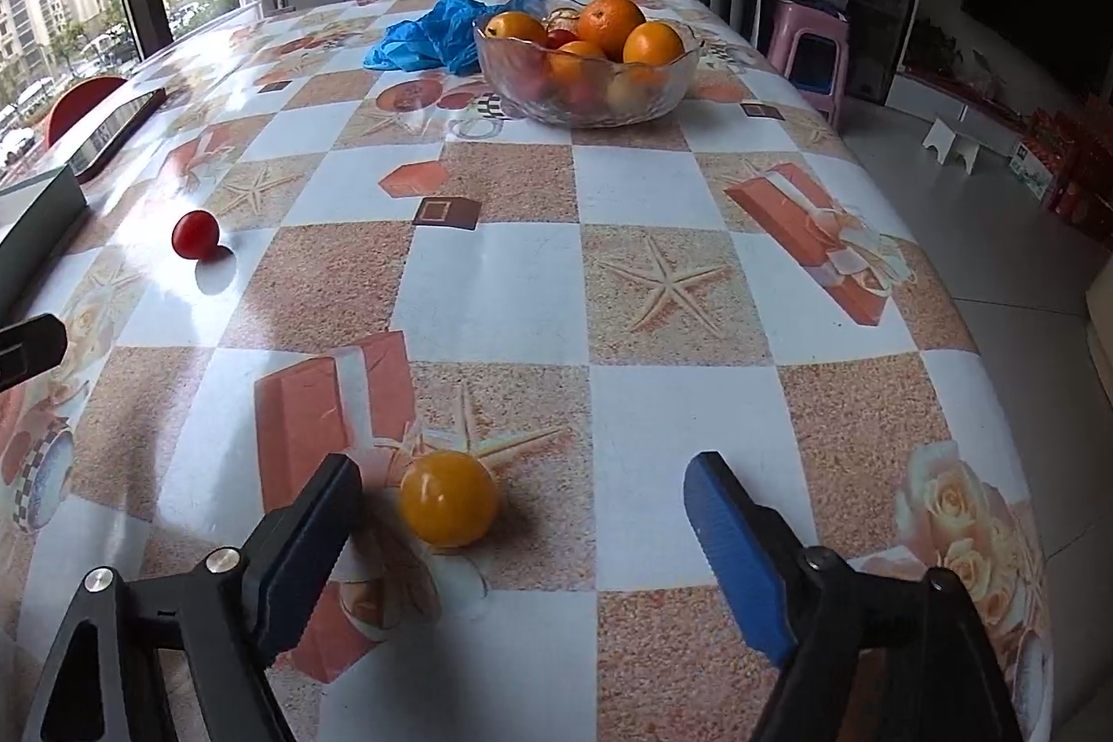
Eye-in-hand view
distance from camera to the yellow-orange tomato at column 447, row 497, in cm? 10.1 cm
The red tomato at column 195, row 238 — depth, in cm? 17.2 cm
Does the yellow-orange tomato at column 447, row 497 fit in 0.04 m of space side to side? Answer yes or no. Yes
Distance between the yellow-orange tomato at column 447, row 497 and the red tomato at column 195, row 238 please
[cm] 16.4 cm
